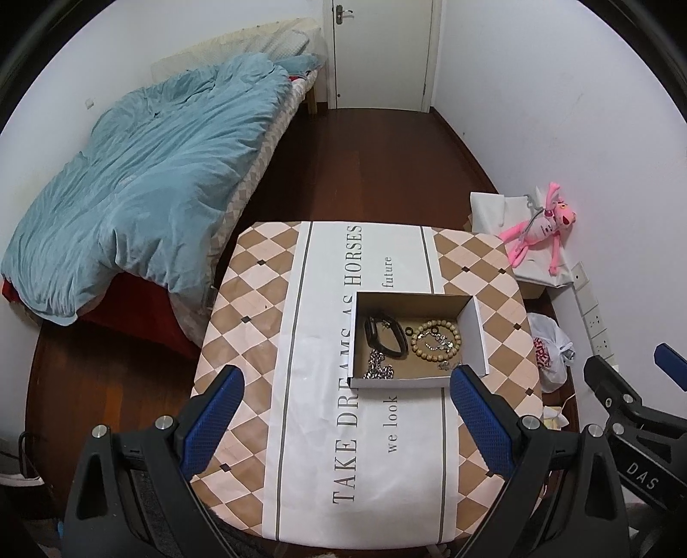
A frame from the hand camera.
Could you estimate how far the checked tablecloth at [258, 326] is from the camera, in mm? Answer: about 410 millimeters
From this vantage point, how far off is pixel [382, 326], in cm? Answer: about 40.8 centimeters
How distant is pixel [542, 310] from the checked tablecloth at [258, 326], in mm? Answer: about 1021 millimeters
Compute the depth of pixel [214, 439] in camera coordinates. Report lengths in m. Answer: about 0.078 meters
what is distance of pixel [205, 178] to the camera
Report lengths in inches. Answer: about 18.1 inches
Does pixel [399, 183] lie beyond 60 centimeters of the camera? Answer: yes
